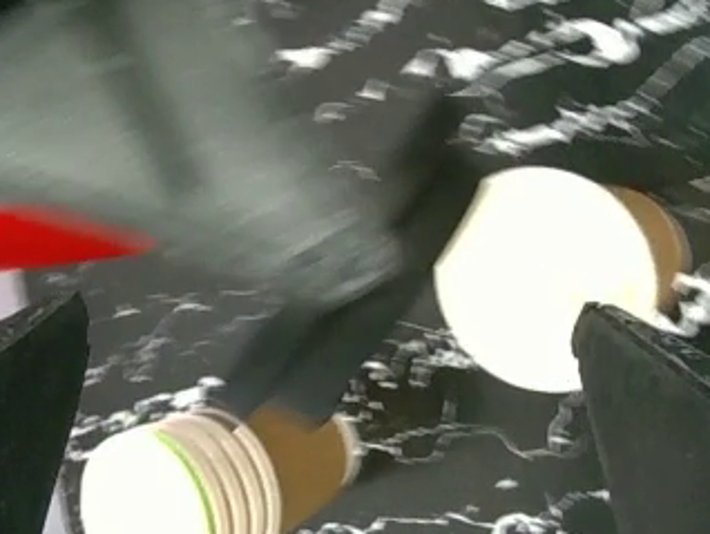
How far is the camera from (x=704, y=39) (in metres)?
0.381

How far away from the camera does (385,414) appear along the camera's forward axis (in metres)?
0.511

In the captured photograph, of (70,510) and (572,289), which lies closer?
(572,289)

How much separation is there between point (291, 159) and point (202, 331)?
18.19 inches

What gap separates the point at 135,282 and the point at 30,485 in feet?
1.688

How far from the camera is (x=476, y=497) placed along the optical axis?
1.584ft

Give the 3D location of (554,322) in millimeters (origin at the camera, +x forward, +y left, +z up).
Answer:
(342, -77, -21)

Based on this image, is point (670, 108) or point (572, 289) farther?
point (670, 108)

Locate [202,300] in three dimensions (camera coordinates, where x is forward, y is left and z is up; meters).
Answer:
(0.589, 0.103, -0.022)

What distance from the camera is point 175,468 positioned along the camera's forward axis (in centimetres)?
41.5

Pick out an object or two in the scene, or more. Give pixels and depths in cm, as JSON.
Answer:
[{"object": "coffee cup", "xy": [550, 280], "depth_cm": 34.0}]

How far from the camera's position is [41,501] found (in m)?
0.131

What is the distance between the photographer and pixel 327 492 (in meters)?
0.506

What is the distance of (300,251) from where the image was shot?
0.145 metres

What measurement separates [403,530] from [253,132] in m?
0.412

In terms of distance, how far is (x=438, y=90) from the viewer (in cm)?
46.2

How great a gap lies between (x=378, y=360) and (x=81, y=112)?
0.379m

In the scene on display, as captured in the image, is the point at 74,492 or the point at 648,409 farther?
the point at 74,492
